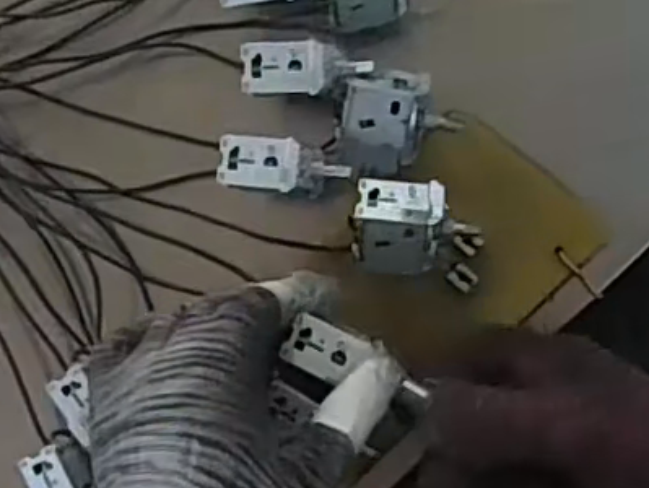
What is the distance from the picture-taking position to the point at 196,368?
361 millimetres

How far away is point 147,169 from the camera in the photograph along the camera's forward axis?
1.603ft

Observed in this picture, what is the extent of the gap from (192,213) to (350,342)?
0.13 m

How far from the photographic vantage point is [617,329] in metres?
0.53

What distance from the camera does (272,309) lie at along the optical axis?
393 mm

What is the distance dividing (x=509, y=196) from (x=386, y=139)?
0.07m

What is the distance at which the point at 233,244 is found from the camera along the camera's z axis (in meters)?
0.49

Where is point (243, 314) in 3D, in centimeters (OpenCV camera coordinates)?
(-3.2, 2.8, 38.1)

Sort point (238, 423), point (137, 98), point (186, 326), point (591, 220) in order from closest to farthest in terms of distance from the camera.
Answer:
point (238, 423), point (186, 326), point (591, 220), point (137, 98)

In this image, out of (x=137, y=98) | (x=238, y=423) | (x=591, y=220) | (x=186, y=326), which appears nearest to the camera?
(x=238, y=423)

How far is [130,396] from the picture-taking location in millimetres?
381

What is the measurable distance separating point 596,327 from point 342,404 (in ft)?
0.70

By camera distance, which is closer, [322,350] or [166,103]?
[322,350]

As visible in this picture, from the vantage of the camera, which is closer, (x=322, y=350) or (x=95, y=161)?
(x=322, y=350)

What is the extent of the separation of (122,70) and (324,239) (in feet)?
0.45

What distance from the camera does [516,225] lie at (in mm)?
459

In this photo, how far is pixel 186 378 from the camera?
1.184 feet

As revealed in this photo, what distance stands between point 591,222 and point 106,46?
0.26m

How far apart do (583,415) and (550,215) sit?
0.12 meters

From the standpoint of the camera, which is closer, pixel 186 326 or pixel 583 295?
pixel 186 326

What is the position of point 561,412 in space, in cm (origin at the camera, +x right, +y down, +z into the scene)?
(9.2, 6.5, 36.3)

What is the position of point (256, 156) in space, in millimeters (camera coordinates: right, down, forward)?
(-30, -39, 424)

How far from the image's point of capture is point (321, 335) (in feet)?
1.33
